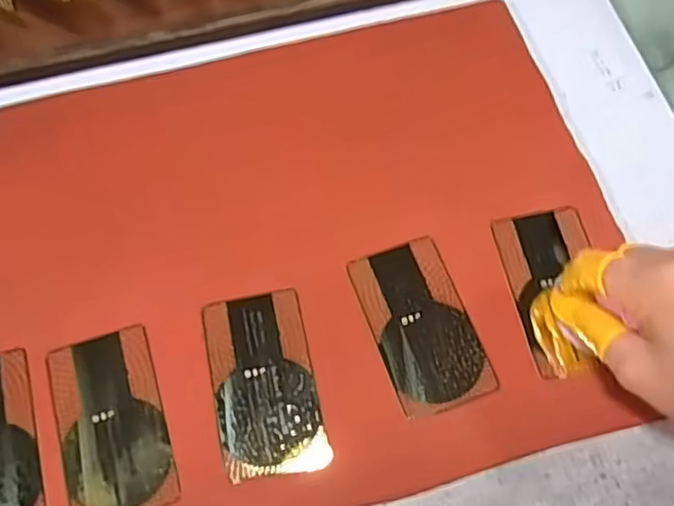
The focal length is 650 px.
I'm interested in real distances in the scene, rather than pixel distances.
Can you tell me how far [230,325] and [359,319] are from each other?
0.209 feet

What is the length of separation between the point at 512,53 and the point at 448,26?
0.046 m

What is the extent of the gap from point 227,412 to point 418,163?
0.173m

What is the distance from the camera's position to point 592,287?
0.959ft

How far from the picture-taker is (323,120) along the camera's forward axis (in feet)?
1.321

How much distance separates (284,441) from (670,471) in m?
0.183

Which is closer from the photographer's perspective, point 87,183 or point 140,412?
point 140,412

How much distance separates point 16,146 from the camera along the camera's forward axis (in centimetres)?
36.7

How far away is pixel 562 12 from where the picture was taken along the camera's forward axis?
412 millimetres

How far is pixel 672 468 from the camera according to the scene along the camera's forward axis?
30.8cm

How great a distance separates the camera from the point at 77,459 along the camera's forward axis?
0.979 feet

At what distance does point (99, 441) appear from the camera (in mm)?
300

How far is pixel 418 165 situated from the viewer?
371 millimetres

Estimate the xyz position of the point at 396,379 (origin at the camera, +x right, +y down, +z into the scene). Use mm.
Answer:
(29, 61, 314)

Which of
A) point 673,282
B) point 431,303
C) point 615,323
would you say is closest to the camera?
point 673,282

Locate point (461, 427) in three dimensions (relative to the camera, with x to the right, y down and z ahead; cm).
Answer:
(5.9, 8.2, 30.8)

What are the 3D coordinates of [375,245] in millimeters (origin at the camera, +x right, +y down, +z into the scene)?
(20, -4, 341)

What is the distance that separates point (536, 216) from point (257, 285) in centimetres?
15.2

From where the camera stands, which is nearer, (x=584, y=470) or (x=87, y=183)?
(x=584, y=470)

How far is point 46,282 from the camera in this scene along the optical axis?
338mm

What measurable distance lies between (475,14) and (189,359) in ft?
0.900

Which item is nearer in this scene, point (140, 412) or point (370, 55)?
point (140, 412)

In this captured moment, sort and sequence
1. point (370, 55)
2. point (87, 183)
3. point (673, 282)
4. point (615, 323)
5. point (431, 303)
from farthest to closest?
point (370, 55)
point (87, 183)
point (431, 303)
point (615, 323)
point (673, 282)
